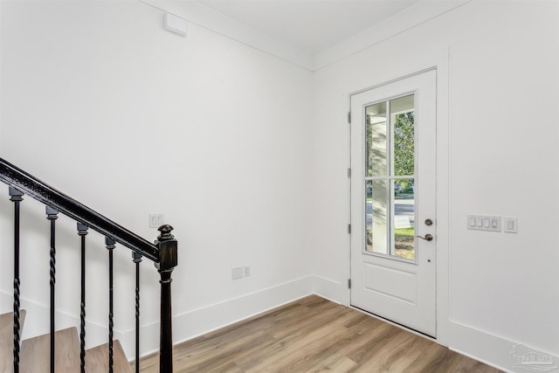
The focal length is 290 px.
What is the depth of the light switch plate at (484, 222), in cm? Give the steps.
Edge pixels: (467, 221), (501, 224)
Real size ≈ 25.9 cm
Size in the image = √((501 − 467)² + (224 − 221)²) = 34 px
Depth = focal length × real size / size in the image = 290 × 25.9 / 34 = 220.9 cm
